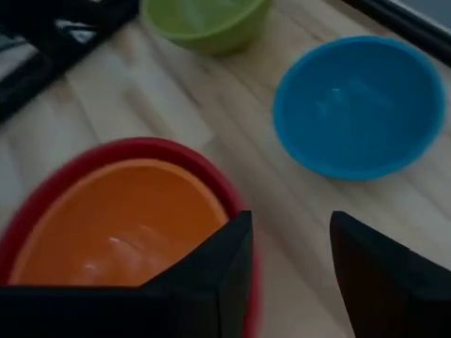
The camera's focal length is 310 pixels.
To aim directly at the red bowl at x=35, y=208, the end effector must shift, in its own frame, down.
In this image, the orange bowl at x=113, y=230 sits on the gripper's left.
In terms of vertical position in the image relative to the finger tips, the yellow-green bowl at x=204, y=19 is further up.
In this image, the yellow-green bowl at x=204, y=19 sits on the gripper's left.
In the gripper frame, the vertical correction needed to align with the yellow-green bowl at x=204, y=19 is 4.3 inches up.
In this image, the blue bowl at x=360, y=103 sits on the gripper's right.
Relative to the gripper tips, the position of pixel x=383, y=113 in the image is higher.
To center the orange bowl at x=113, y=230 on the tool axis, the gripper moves 6.4 inches left and 4.4 inches down.
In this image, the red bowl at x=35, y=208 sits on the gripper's left.
